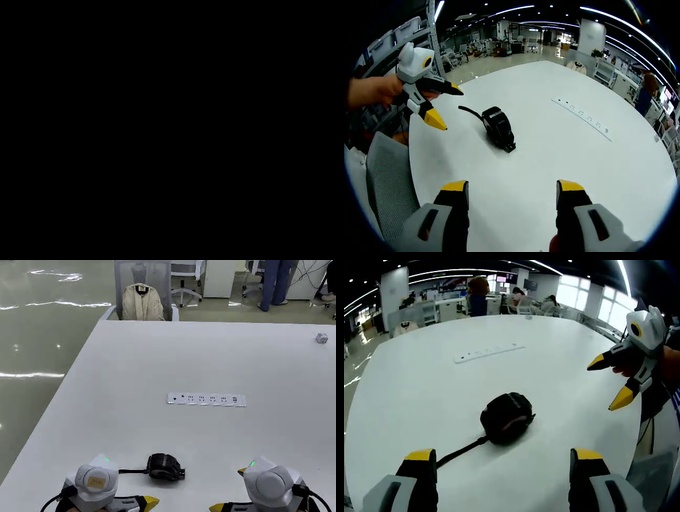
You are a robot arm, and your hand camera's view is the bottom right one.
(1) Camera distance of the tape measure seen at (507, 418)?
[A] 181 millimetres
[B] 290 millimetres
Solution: [A]
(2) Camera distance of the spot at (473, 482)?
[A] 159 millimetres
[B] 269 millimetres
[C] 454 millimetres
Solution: [A]
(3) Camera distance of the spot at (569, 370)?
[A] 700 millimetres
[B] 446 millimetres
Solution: [B]
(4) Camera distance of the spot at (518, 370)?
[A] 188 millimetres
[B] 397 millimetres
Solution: [B]
